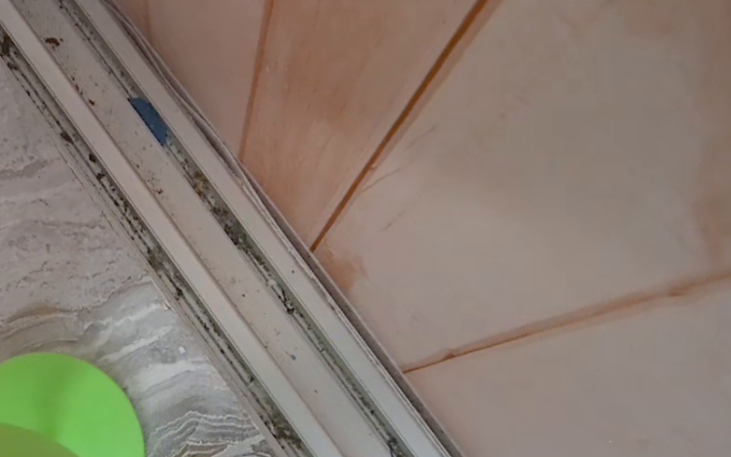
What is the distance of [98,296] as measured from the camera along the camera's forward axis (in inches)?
9.10

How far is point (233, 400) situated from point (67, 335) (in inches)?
2.76

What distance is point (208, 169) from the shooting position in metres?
0.300

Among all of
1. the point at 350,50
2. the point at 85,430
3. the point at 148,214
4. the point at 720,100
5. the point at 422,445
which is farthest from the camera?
the point at 422,445

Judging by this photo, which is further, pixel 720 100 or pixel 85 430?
pixel 85 430

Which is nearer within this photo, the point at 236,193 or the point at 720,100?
the point at 720,100

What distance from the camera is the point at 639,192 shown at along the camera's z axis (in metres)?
0.145

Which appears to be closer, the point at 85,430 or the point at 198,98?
the point at 85,430

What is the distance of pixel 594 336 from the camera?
18.2 centimetres

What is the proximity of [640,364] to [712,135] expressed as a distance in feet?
0.213

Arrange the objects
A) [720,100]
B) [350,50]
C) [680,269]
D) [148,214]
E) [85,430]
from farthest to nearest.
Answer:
[148,214] → [85,430] → [350,50] → [680,269] → [720,100]

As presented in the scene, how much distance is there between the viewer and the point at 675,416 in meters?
0.177

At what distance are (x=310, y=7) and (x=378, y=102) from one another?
0.031 m

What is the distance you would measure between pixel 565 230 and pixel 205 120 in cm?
19.1

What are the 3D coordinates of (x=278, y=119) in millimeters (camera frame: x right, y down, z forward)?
(-35, -38, 249)

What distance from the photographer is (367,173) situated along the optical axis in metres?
0.221

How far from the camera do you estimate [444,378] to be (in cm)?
26.8

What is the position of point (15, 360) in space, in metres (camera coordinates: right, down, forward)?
(-0.134, 0.046, 0.214)

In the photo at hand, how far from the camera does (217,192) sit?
29.8 centimetres

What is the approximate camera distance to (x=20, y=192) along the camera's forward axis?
0.233 meters

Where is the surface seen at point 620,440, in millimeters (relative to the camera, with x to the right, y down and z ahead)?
(68, 57, 199)

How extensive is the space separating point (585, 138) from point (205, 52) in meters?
0.168

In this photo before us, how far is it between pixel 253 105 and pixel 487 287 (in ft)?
0.373
